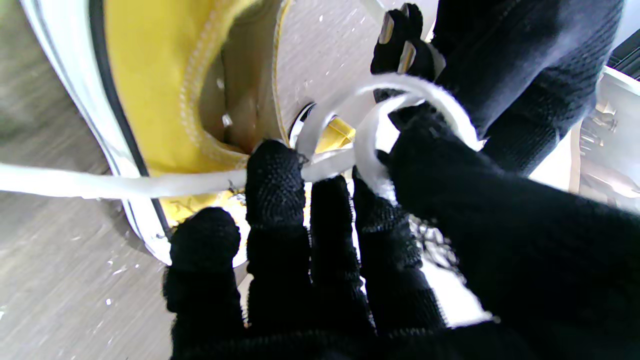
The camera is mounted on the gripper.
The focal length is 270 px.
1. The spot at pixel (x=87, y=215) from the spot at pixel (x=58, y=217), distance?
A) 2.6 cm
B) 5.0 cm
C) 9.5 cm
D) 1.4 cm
D) 1.4 cm
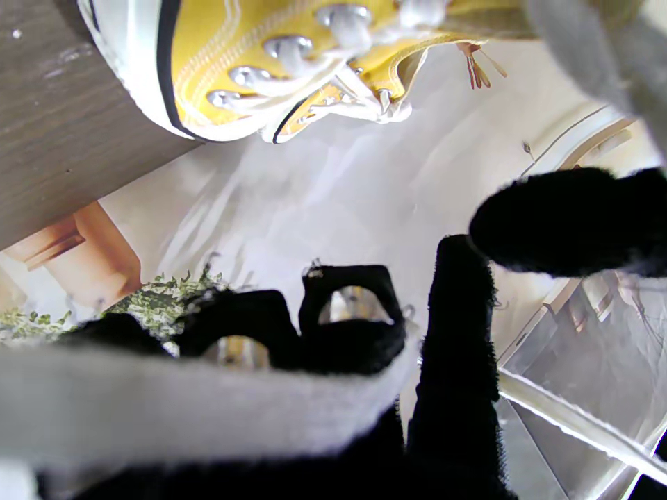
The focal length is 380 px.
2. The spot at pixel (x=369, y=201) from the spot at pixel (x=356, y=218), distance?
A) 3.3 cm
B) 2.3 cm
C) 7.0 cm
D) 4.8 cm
A) 3.3 cm
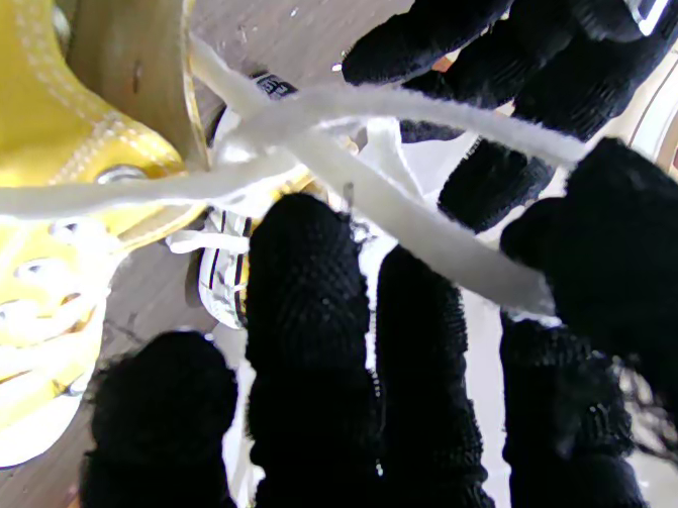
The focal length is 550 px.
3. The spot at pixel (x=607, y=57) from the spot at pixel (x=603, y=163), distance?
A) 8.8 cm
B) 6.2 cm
A) 8.8 cm
